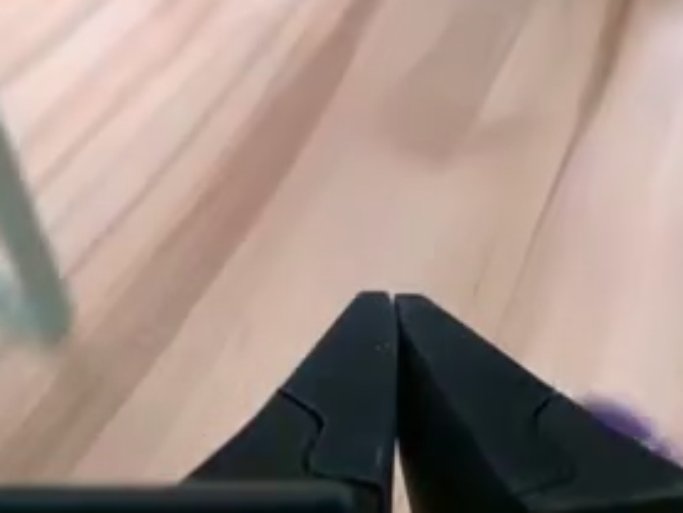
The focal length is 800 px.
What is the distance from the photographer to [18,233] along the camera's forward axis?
0.804ft

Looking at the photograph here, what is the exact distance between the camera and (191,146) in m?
0.369

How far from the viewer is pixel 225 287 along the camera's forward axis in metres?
0.326

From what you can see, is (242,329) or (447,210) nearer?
(242,329)

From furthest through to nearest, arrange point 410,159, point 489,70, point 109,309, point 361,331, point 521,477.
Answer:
1. point 489,70
2. point 410,159
3. point 109,309
4. point 361,331
5. point 521,477

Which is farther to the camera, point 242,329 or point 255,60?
point 255,60

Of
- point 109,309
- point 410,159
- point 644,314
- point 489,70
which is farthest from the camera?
point 489,70

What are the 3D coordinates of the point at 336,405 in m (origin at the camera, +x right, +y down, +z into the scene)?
(-0.001, 0.013, 0.074)

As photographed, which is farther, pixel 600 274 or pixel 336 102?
pixel 336 102

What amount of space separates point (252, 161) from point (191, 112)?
4.3cm

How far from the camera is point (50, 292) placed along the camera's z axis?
11.00 inches

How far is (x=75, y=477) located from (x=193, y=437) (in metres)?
0.042

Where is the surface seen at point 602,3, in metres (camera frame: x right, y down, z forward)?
(0.157, -0.152, 0.472)

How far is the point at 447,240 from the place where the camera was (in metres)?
0.354

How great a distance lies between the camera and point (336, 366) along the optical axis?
0.082 meters

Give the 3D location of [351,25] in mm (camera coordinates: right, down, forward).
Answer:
(5, -128, 434)

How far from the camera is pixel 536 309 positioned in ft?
1.106

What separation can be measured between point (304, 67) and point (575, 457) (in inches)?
14.44

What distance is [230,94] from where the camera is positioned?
0.392 meters

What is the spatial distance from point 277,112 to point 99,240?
0.360 ft

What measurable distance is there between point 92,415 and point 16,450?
2.7 centimetres

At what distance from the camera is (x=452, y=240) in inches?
13.95

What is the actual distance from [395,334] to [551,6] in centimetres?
42.1
